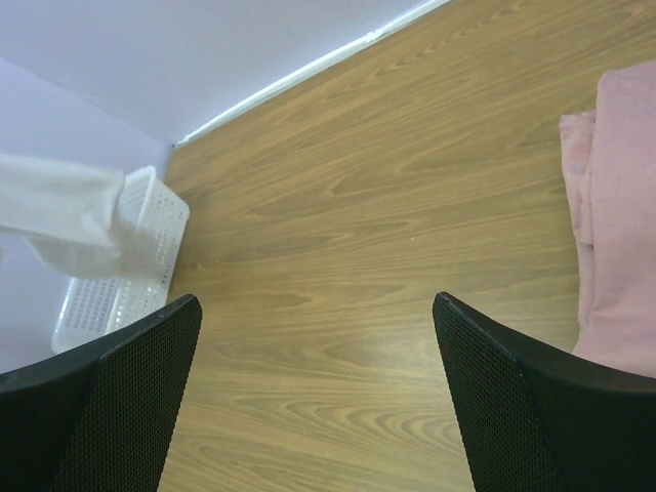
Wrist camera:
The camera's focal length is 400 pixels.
how far pixel (306, 67) from pixel (29, 79)
(Unit: cm)
=> 58.3
Give the pixel coordinates of a pink t-shirt.
=> (615, 205)
Pixel (423, 19) is how far from the camera, in cm?
=> 54.3
